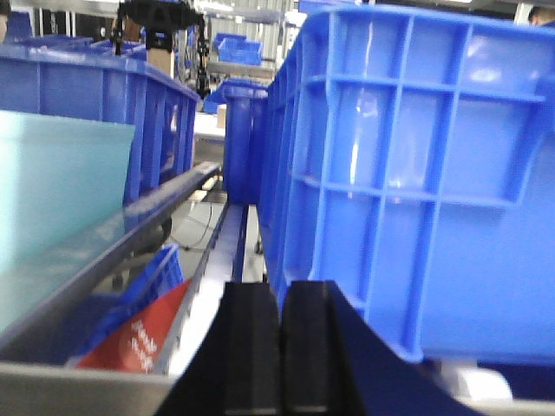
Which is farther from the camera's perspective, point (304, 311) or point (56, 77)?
point (56, 77)

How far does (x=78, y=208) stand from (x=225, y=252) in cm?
16.4

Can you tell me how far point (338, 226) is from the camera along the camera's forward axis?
216 mm

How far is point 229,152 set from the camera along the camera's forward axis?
0.676 metres

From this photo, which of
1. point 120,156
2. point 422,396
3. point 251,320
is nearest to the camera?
point 422,396

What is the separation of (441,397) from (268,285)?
0.155ft

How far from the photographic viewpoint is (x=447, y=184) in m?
0.213

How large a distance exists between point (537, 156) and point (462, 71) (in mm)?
57

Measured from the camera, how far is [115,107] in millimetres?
487

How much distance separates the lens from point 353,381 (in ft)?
0.233

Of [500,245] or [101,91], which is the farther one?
[101,91]

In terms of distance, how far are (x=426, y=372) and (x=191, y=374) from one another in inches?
8.15

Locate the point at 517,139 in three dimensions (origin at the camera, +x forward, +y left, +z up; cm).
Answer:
(21.0, -11.7, 2.8)

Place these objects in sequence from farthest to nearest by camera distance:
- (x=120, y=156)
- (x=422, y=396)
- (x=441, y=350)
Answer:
(x=120, y=156)
(x=441, y=350)
(x=422, y=396)

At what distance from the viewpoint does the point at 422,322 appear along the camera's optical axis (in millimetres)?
234

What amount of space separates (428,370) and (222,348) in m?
0.201

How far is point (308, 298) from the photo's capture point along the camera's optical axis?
102 millimetres

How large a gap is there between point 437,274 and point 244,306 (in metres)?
0.163

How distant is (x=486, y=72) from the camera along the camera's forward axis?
201 mm

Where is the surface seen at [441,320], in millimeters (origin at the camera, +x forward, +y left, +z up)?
(237, -91, -68)

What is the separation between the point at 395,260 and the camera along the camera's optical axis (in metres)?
0.221

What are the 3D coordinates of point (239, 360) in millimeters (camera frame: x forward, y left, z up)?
(80, 6, -30)

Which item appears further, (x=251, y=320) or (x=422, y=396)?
(x=251, y=320)
